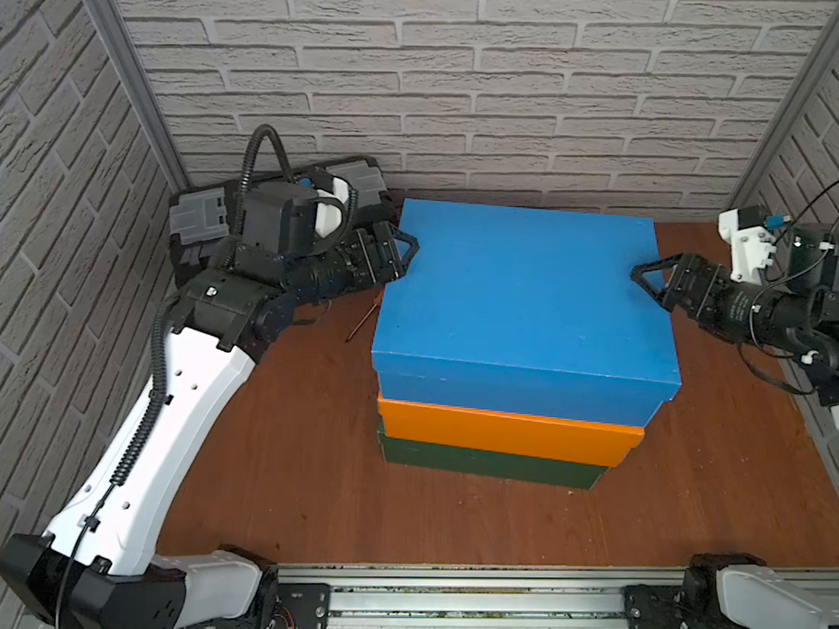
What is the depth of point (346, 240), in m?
0.61
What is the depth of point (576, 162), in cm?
115.7
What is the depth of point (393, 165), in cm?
116.0
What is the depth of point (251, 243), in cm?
50.8
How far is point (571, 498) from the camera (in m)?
0.86
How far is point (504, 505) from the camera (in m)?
0.85
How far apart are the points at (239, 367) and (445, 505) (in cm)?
51.3
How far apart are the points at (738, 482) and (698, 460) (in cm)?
6.7
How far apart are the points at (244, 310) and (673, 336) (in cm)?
46.2
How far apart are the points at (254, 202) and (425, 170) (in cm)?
70.6
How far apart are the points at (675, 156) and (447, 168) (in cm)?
47.3
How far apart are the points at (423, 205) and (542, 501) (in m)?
0.49
